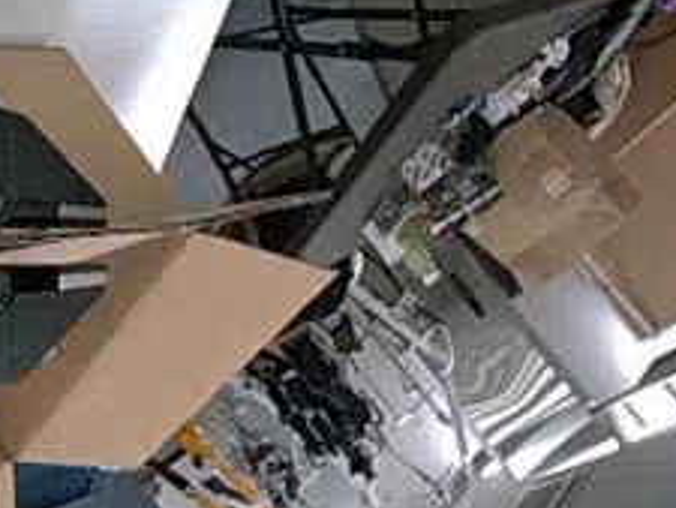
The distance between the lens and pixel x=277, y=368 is 301.8 centimeters.
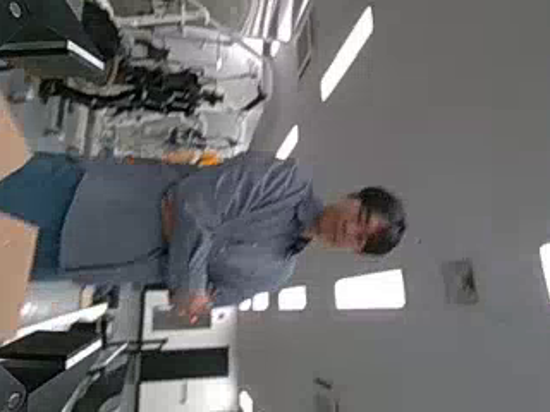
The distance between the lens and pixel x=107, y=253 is 82.2 centimeters.
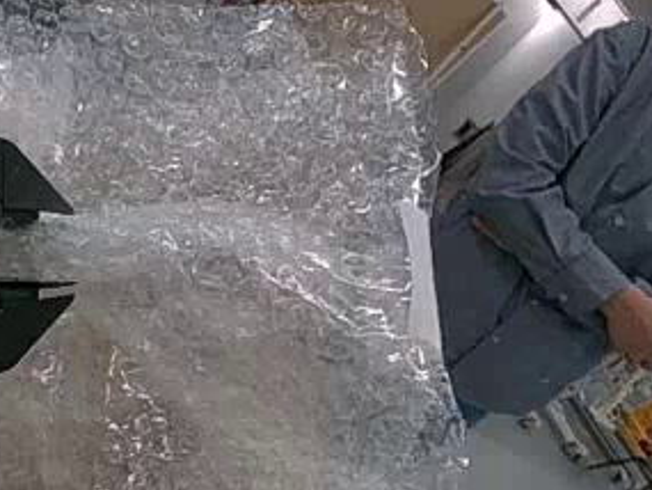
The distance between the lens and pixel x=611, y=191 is 75.6 centimeters.
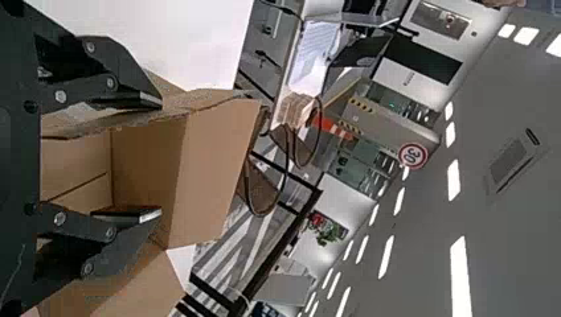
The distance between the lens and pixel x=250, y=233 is 536.1 centimeters.
